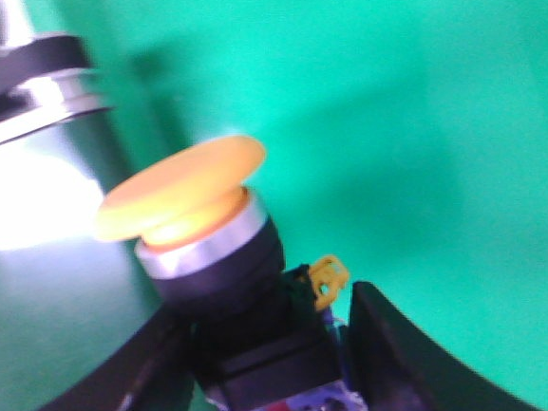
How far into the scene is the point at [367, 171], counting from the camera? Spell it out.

Twenty-two centimetres

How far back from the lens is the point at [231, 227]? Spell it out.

Ten centimetres

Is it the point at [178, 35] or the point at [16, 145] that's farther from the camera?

The point at [178, 35]

